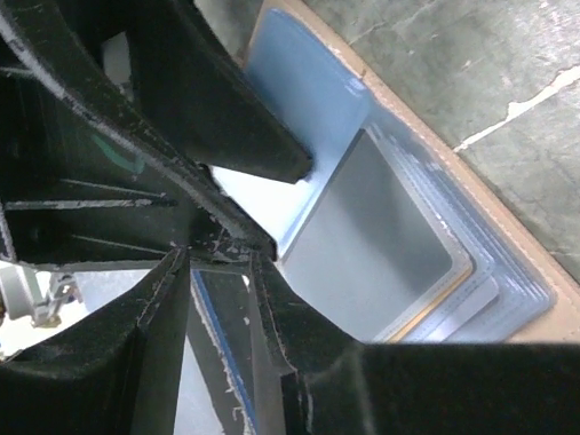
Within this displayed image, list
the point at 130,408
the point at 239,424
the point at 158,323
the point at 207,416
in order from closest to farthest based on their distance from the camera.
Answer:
the point at 130,408
the point at 158,323
the point at 239,424
the point at 207,416

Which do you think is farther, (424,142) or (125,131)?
(424,142)

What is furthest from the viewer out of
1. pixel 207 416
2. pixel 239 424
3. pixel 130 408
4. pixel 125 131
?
pixel 207 416

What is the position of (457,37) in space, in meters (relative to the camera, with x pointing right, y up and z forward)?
(0.047, 0.051, 0.144)

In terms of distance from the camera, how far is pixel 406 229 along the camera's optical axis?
0.577 ft

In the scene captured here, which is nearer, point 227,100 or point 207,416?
point 227,100

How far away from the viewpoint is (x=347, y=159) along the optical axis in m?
0.189

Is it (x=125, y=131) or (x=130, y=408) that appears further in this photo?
(x=125, y=131)

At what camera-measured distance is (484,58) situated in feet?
0.458

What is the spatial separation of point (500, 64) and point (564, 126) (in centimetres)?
2.3

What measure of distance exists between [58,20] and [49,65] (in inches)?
0.57

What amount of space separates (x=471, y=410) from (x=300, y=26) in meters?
0.179

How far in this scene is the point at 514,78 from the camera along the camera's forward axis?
135 millimetres

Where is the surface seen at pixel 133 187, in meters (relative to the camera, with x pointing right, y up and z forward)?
(-0.047, 0.009, 0.145)

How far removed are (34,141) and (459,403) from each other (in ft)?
0.466

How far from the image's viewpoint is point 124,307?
94 mm

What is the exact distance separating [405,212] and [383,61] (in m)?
0.051

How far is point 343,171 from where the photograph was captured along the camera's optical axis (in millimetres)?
191

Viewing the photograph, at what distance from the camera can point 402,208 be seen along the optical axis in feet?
0.575

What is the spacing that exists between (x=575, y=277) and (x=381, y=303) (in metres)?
0.072

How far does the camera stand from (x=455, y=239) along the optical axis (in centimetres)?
16.2

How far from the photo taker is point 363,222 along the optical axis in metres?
0.192

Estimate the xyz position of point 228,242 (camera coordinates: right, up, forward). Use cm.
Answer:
(-1.9, -0.7, 15.0)
